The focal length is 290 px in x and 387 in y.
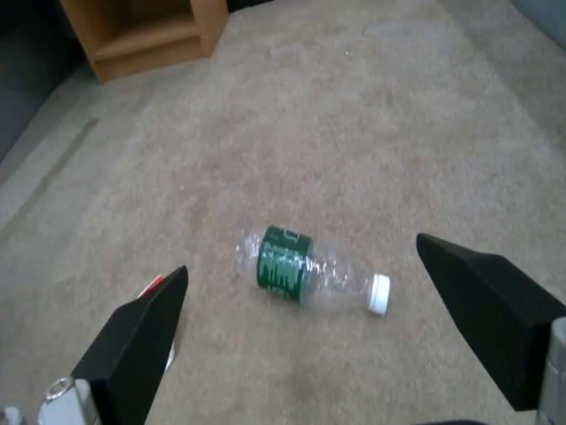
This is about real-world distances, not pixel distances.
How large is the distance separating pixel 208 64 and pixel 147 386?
0.846 m

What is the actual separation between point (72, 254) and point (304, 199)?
39.3 centimetres

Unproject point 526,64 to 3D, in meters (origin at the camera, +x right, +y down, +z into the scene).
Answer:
(0.445, -0.200, 0.529)

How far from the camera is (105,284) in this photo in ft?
1.402

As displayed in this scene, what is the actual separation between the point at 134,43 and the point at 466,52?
0.885 m

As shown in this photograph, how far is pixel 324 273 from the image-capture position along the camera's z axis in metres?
0.311

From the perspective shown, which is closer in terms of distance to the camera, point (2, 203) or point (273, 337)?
point (273, 337)

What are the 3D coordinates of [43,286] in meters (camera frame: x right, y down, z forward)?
(-0.377, 0.091, 0.451)

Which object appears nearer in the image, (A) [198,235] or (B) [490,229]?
(B) [490,229]

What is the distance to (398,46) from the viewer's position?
66.6cm

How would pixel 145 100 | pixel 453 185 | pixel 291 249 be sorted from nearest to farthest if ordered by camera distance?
pixel 291 249, pixel 453 185, pixel 145 100

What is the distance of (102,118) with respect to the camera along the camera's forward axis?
0.773 meters

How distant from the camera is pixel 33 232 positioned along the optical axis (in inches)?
21.20

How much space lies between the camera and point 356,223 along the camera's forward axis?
1.303 ft

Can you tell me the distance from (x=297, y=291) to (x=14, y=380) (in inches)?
14.61

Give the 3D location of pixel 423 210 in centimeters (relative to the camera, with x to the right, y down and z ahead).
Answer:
(18.7, 0.1, 38.8)

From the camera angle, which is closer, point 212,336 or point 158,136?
point 212,336

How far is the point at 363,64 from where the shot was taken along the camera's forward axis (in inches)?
25.71

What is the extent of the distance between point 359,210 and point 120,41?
0.905 metres

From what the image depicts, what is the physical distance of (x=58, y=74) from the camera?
104.0 centimetres

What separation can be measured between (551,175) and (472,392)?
266mm

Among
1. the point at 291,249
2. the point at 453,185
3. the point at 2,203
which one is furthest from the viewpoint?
the point at 2,203

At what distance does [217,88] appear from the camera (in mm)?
735
